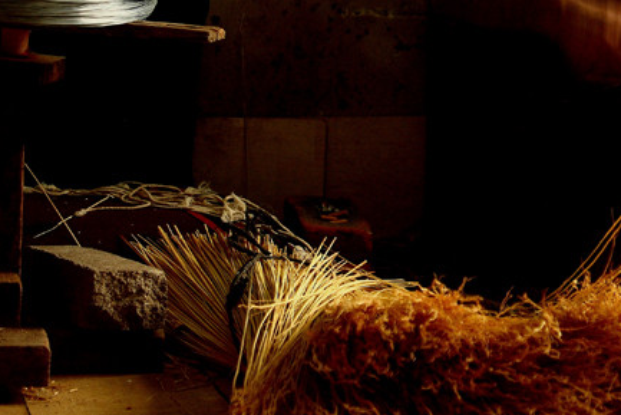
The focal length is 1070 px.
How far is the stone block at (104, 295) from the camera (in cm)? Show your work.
Opposite edges: (27, 284), (167, 296)
Actual span ≈ 31.1 cm
Span in the image = sqrt((167 - 27)^2 + (296 - 284)^2) = 141 px
Depth = focal length * actual span / span in the image = 1070 * 31.1 / 141 = 236.0 cm
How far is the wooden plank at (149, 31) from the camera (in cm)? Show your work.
Opposite edges: (72, 31), (222, 40)
Actual span ≈ 34.1 cm
Span in the image = sqrt((222 - 72)^2 + (40 - 31)^2) = 150 px
Depth = focal length * actual span / span in the image = 1070 * 34.1 / 150 = 243.2 cm
